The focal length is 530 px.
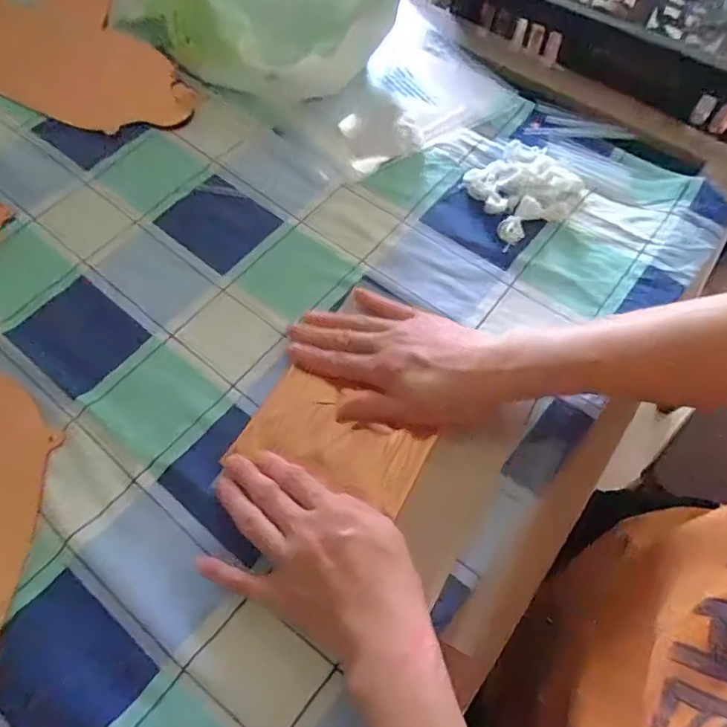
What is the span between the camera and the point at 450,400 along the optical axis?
365 mm

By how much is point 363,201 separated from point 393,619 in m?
0.34

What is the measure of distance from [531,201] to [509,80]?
181 mm

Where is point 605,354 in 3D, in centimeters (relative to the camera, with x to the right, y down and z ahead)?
(15.4, -0.5, 34.1)

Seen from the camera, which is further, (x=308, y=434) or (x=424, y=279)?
(x=424, y=279)

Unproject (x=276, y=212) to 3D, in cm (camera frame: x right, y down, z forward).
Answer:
(-7.6, -13.2, 46.7)

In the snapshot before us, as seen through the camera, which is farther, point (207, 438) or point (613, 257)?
point (613, 257)

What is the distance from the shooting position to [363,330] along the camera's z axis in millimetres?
390

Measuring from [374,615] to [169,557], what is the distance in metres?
0.14

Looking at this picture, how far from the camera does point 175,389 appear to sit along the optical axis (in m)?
0.39

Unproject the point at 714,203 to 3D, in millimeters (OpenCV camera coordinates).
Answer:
(304, -139, 462)

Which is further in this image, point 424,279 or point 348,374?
point 424,279

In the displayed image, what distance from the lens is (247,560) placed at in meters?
0.34

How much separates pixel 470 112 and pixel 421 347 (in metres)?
0.29

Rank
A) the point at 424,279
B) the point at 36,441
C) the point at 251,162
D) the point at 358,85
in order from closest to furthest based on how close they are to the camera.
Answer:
the point at 36,441 → the point at 424,279 → the point at 251,162 → the point at 358,85

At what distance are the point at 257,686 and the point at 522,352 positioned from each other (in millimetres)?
257

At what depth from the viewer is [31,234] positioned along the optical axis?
0.45 metres

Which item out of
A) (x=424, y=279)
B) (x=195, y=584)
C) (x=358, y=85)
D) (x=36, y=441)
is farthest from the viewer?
(x=358, y=85)

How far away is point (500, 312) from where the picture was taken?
1.391 ft

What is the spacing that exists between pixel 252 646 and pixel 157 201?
368 millimetres

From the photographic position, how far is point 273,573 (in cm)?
31.4

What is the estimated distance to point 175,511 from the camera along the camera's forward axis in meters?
0.35

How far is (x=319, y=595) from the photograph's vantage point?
0.30 m
